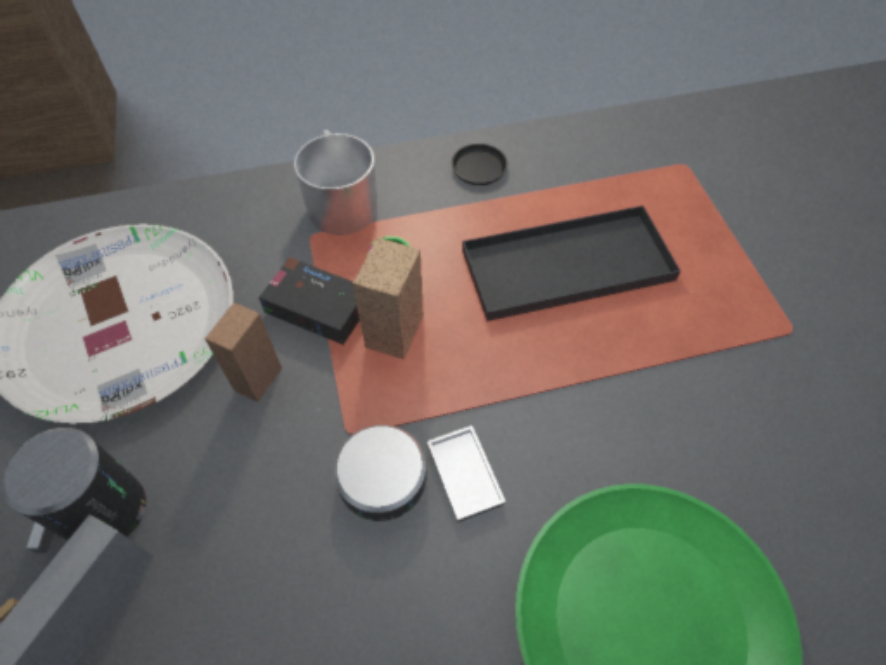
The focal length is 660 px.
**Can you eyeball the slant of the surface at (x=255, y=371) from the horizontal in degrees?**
90

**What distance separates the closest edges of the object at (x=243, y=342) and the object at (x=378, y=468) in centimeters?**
11

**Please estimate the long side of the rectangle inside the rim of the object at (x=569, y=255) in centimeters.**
22

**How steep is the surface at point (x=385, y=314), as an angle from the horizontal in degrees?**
90

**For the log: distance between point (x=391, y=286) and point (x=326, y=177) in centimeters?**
28

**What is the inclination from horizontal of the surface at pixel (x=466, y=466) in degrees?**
0

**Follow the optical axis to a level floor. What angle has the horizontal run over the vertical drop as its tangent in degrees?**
33

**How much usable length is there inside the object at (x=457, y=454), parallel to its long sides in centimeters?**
8

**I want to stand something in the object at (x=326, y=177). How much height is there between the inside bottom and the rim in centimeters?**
7

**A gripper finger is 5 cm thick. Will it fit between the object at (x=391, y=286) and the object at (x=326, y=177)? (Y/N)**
Y.

